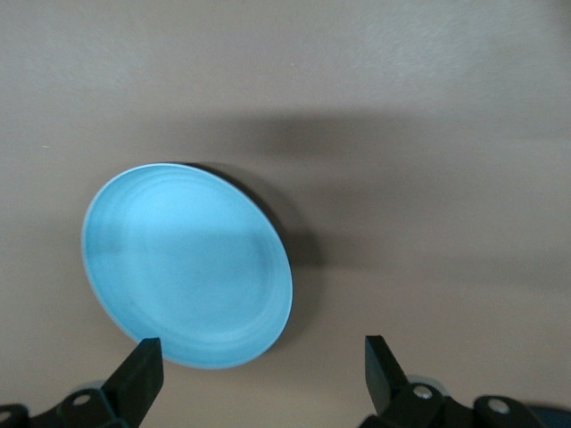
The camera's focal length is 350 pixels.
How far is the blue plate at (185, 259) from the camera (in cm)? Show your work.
True size ≈ 20.9 cm
Edge pixels: (89, 207), (286, 322)
Size in pixels = √((286 - 89)² + (322 - 207)²) = 228 px
Distance = focal length × true size / size in pixels = 350 × 20.9 / 228 = 32.1 cm
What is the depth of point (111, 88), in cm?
29.2
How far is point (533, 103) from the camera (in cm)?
22.8
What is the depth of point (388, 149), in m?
0.258
